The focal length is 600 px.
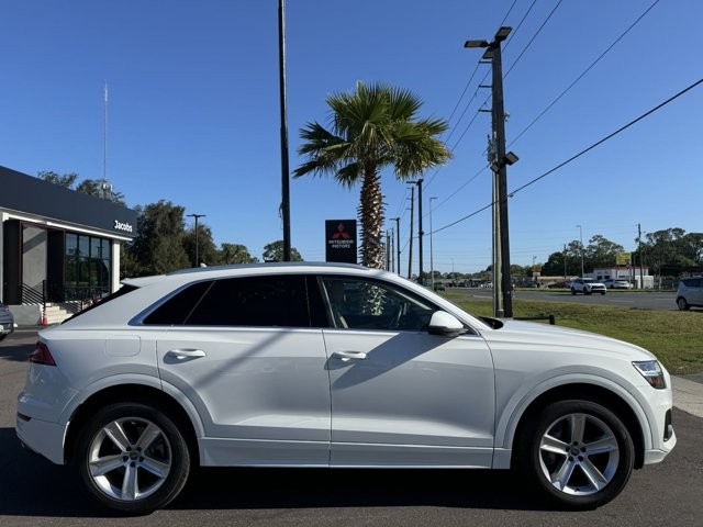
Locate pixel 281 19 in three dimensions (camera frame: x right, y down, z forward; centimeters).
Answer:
(-146, -512, 1248)

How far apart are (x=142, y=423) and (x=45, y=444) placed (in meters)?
0.67

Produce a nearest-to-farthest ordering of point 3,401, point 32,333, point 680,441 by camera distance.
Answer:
point 680,441 → point 3,401 → point 32,333

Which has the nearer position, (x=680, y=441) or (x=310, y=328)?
(x=310, y=328)

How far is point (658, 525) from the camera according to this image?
397 cm

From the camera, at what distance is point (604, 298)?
151 ft

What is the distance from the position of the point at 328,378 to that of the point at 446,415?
0.85 m

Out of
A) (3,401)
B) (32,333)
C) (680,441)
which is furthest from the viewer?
(32,333)

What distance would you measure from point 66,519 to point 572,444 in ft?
11.7

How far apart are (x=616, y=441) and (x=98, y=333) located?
3735 mm

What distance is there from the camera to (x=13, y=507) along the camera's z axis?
14.0ft

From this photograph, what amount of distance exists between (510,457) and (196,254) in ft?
206

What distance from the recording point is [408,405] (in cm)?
411

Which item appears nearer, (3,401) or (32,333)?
(3,401)

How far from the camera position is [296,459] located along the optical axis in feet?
13.5

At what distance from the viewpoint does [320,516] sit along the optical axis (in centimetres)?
414

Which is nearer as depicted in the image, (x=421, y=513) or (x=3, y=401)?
(x=421, y=513)

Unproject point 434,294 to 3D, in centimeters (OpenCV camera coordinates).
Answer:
(62, 24, 448)

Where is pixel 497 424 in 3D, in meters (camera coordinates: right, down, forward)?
(1.01, 1.12, 4.13)

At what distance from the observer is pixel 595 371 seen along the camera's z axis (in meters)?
4.16

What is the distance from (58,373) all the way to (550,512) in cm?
358

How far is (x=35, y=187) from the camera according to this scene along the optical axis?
935 inches

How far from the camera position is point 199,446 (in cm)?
413
